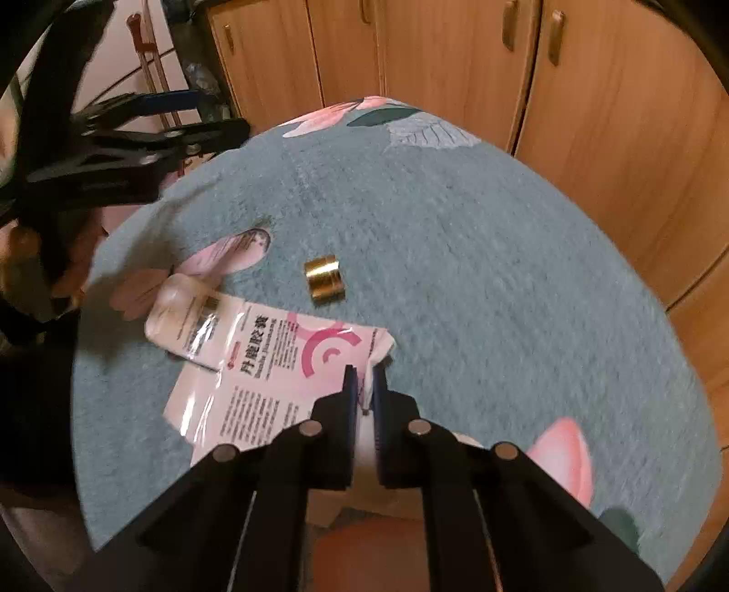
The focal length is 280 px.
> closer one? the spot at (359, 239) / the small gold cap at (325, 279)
the small gold cap at (325, 279)
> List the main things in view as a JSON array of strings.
["pale pink and white printed packaging", "small gold cylinder", "floral tablecloth", "wooden cabinets", "black gripper fingers", "second black gripper"]
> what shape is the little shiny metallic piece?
It's a short cylinder.
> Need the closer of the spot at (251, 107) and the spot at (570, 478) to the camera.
the spot at (570, 478)
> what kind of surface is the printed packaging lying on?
It's on a table covered with a blue-grey cloth with a pink floral pattern.
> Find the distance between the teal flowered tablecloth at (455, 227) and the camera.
roughly 7 inches
